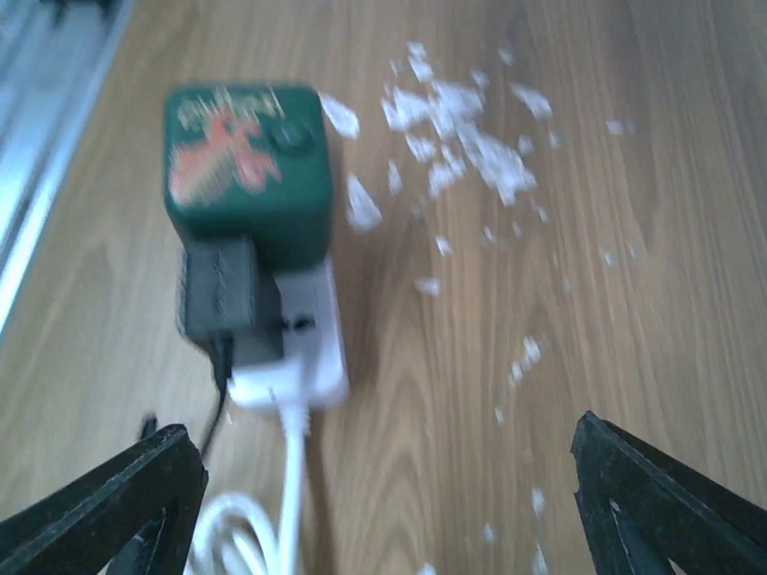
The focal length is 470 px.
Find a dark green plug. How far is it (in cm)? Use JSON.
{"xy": [246, 146], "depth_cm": 16.1}
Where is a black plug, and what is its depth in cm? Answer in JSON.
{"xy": [230, 302], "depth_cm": 15.2}
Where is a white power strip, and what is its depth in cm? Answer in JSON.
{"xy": [309, 377], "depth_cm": 19.2}
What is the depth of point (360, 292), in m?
0.239
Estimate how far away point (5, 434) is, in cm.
21.1
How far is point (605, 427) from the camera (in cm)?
8.4
